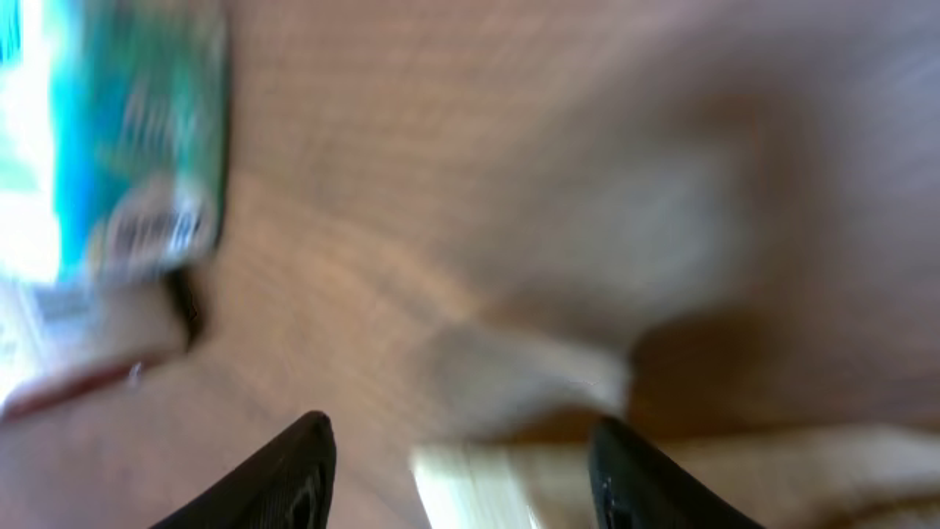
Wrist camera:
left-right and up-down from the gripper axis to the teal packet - 8.7 centimetres left; 6.7 centimetres up
